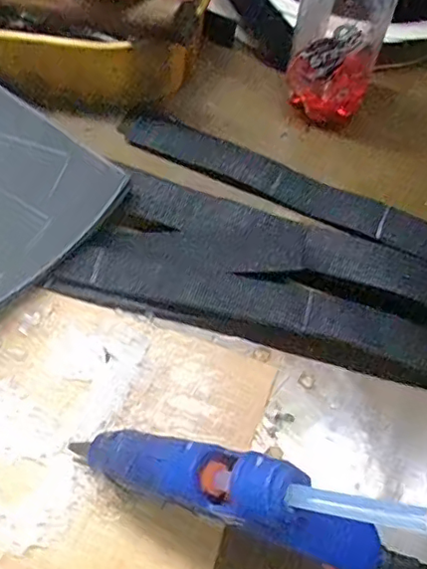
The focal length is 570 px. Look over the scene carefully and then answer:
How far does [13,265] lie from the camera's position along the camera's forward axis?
31.4cm

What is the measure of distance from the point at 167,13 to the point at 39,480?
0.869 ft

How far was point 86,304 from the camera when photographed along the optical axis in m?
0.32

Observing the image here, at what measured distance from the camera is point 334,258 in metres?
0.33

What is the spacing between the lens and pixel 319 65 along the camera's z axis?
0.35 meters

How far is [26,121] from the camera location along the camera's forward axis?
0.36m

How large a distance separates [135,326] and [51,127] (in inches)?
5.57

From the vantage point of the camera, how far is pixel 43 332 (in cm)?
31.4

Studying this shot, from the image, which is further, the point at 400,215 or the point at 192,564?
the point at 400,215

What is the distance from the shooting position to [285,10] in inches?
15.92

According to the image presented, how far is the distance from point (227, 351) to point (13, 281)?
0.12 meters

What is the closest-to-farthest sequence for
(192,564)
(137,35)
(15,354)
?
(192,564)
(15,354)
(137,35)

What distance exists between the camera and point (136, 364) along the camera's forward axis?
0.31 metres

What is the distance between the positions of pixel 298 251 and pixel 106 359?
0.405 feet

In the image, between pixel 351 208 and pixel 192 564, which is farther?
pixel 351 208

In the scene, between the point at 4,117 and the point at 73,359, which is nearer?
the point at 73,359

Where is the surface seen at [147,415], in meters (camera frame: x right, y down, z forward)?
(-0.034, 0.067, 0.298)

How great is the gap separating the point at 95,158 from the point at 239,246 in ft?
0.34

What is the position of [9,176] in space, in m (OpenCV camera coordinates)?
(-0.127, -0.067, 0.344)

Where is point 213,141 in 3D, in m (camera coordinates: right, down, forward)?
(0.000, -0.098, 0.382)

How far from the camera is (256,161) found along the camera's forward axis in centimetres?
37.3

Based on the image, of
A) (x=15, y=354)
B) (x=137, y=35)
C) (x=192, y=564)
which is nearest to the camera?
(x=192, y=564)

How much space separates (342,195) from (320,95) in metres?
0.07
